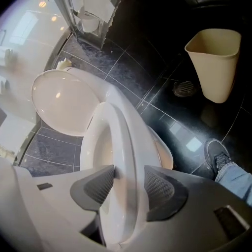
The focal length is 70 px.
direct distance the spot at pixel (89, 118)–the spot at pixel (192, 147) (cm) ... 58
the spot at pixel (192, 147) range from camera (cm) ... 30
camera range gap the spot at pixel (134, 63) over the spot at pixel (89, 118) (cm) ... 12
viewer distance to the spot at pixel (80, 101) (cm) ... 34
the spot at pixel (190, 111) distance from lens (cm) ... 36
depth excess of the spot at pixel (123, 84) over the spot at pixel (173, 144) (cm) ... 20
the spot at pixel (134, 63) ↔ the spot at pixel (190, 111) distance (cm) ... 56
